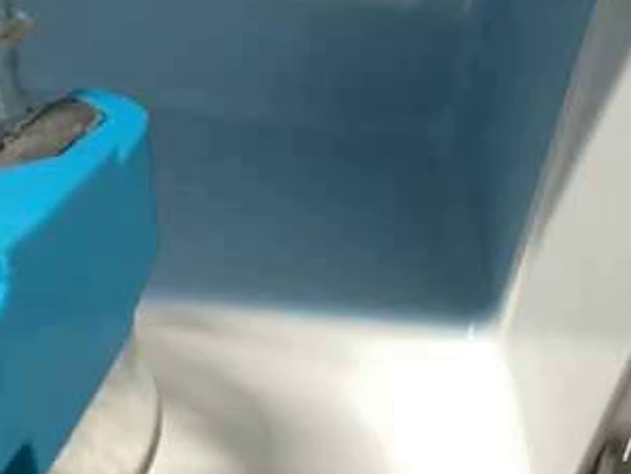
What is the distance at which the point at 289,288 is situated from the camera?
31.8cm

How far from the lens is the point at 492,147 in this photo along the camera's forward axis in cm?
33.2

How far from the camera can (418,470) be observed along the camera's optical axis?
0.262 m

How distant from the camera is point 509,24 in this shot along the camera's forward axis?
1.083ft

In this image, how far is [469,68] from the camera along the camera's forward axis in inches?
14.97

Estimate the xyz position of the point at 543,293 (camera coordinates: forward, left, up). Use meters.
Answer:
(0.265, -0.066, -0.016)

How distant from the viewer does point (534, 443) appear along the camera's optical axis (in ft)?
0.844

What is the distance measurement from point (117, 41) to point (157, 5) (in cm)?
2.3

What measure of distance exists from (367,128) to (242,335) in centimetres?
14.0

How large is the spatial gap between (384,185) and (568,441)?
0.161 metres

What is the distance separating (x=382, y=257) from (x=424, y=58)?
0.319 feet

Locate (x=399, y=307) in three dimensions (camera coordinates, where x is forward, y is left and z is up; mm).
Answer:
(316, -29, -25)

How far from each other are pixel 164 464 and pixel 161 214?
0.113m

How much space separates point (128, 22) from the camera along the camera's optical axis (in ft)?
1.233

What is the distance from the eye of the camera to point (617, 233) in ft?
0.713

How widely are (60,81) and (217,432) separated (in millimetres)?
190

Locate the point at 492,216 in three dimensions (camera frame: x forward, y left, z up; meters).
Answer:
(0.321, -0.062, 0.007)

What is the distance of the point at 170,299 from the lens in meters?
0.308

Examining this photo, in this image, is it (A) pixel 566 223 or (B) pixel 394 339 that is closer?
(A) pixel 566 223

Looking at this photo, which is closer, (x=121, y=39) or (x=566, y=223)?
(x=566, y=223)

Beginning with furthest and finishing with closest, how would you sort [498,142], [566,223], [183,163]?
[183,163] → [498,142] → [566,223]

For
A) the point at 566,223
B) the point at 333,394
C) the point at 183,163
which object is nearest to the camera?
the point at 566,223

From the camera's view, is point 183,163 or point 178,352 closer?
point 178,352
